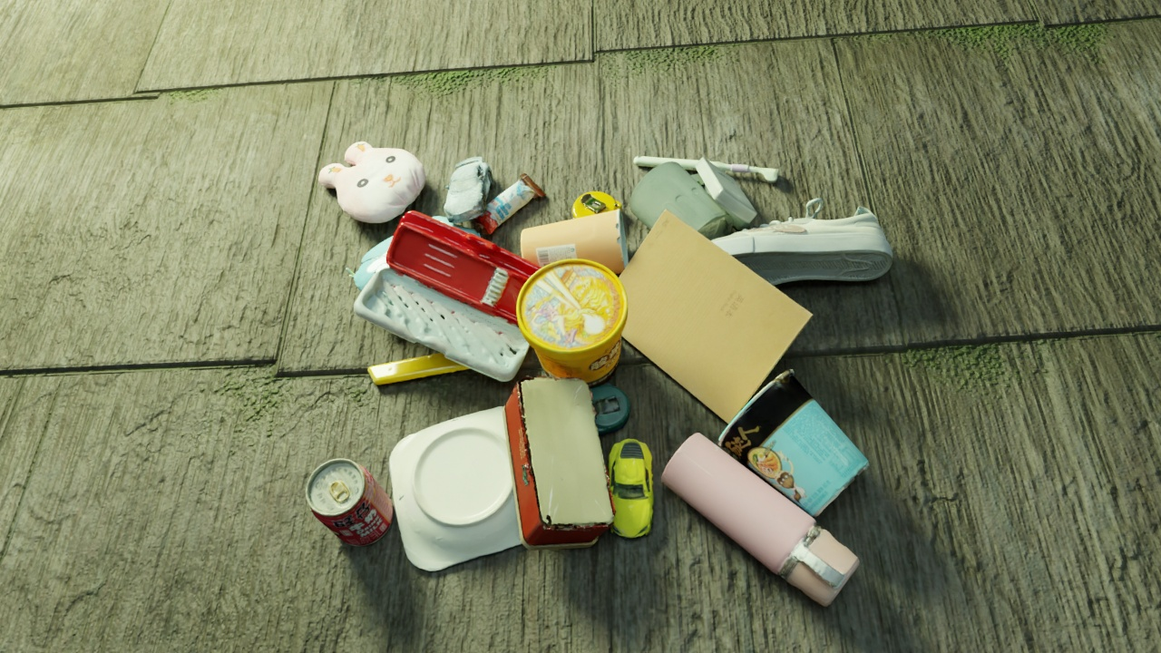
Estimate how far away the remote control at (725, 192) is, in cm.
101.2
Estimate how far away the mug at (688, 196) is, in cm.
102.5
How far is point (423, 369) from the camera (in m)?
0.968
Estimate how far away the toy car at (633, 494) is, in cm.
86.6
